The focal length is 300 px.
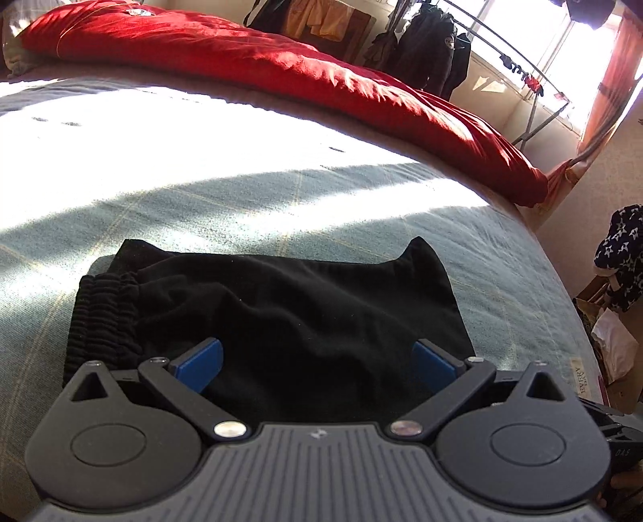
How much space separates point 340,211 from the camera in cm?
36.9

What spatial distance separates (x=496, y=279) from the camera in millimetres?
417

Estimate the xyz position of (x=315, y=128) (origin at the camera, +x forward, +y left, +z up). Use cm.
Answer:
(54.2, 0.7, 27.9)

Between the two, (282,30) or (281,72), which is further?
(282,30)

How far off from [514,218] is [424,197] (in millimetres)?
435

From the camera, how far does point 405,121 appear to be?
2.140ft

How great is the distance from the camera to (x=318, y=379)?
18.0cm

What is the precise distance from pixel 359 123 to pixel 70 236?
64.6 cm

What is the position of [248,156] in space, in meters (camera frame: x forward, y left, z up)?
(0.384, 0.096, 0.157)

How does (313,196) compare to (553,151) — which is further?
(553,151)

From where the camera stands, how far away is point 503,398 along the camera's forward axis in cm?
7.6

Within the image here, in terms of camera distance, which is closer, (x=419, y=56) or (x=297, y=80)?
(x=297, y=80)

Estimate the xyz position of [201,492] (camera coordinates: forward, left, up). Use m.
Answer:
(0.039, 0.020, -0.039)

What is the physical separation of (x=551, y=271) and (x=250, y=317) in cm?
78.8

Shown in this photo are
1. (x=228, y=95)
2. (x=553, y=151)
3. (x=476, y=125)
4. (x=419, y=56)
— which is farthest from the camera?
(x=553, y=151)

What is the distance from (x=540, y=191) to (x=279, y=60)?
917mm

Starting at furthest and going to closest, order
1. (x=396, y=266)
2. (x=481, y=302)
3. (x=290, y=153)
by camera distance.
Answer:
(x=290, y=153) → (x=481, y=302) → (x=396, y=266)

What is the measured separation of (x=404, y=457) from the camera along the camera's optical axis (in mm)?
48

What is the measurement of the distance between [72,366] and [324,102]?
0.677 m

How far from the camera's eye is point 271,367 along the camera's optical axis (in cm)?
17.0

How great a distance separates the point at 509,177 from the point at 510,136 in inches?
76.11

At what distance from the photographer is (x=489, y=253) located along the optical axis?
479 millimetres

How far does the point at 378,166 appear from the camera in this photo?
519 mm
